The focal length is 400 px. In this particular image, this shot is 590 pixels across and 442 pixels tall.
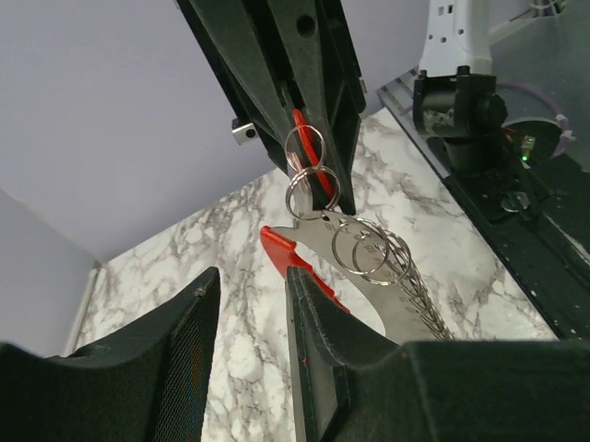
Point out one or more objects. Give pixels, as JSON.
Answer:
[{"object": "rings", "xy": [305, 173]}, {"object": "silver key", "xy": [383, 296]}]

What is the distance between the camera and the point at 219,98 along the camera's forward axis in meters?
0.751

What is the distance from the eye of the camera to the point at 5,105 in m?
0.693

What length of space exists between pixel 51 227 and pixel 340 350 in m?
0.968

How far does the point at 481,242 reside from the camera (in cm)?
46.8

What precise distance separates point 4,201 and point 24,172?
7.4cm

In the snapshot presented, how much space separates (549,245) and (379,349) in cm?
42.9

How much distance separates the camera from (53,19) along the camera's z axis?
0.624m

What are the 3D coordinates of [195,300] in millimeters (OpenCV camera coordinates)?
(-26, 21, 104)

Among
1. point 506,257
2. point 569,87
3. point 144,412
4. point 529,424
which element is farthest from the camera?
point 569,87

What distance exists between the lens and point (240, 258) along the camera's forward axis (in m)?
0.665

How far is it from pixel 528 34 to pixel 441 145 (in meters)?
0.274

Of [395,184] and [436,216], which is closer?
[436,216]

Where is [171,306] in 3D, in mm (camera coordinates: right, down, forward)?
(-32, 22, 100)

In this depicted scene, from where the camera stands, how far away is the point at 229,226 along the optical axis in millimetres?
744

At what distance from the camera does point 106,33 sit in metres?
0.649

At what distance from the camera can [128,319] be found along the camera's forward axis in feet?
2.300

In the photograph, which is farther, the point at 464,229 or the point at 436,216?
the point at 436,216
